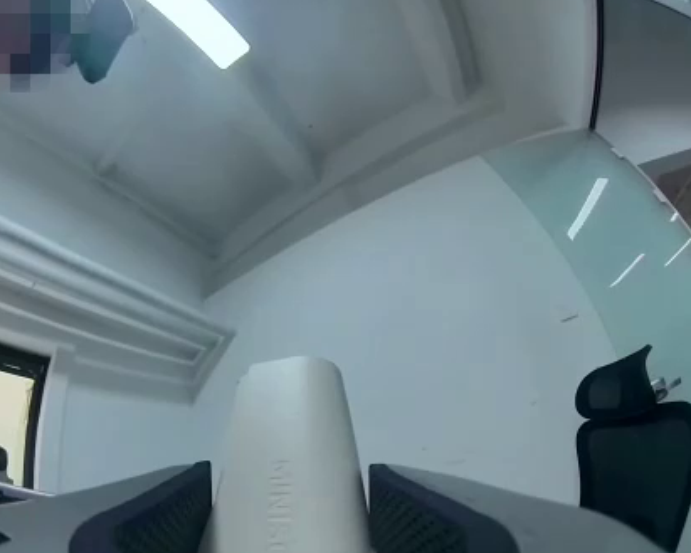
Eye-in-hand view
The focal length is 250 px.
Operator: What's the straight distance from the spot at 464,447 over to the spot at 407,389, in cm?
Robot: 39.9 cm
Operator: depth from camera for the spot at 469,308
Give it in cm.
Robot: 135.1 cm
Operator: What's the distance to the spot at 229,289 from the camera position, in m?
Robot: 2.344 m
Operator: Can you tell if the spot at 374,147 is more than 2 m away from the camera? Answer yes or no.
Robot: yes
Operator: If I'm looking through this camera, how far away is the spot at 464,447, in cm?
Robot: 99.5 cm
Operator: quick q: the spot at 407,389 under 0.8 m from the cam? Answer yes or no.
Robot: no
